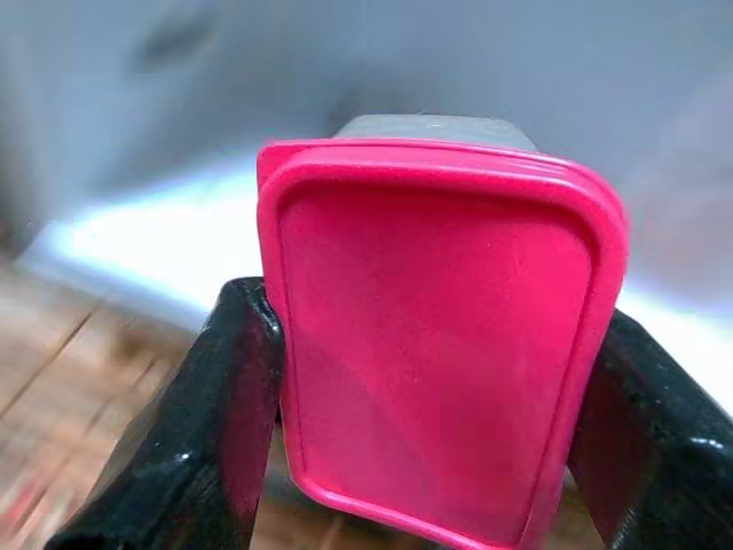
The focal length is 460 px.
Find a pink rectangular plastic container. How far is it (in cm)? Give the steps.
Pixel: (443, 275)
Endpoints: (286, 344), (599, 344)
Span in the image = 599 - 286 = 313 px
Physical span ≈ 5.2 cm
Distance = focal length × physical span / span in the image = 460 × 5.2 / 313 = 7.6 cm
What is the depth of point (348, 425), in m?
0.09
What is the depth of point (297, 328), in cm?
8.4
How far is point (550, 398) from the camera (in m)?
0.07
